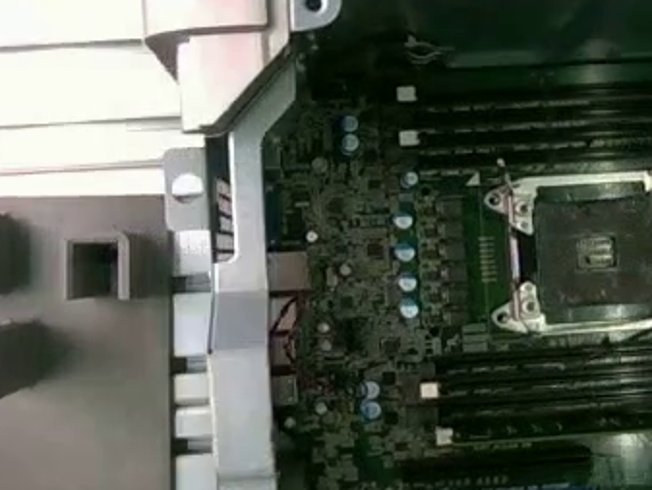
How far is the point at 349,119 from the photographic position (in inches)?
14.04

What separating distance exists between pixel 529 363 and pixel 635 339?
0.172 feet

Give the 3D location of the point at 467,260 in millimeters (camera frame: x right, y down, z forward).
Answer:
(67, 7, 363)

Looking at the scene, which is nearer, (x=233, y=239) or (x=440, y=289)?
(x=233, y=239)

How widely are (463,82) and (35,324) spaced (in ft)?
0.772

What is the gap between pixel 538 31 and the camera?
29.8cm

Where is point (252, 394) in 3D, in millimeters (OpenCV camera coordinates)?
(-20, 40, 210)

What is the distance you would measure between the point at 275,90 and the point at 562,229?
189 millimetres

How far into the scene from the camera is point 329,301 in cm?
36.1

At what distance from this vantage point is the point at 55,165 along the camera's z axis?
0.380m

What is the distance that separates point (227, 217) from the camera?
0.745ft

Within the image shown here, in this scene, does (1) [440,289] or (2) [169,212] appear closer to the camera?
(2) [169,212]

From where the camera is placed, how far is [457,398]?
35.8 cm

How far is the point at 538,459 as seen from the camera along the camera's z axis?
362 millimetres

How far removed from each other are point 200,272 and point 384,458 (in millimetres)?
126

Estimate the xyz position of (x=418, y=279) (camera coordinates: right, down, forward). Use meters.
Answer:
(0.044, 0.016, 0.361)

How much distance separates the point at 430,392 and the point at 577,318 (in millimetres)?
81

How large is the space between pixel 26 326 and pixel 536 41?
26.4 cm

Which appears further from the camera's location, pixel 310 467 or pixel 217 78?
pixel 310 467

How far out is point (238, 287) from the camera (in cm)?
22.5

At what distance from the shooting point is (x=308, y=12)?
21.6 cm
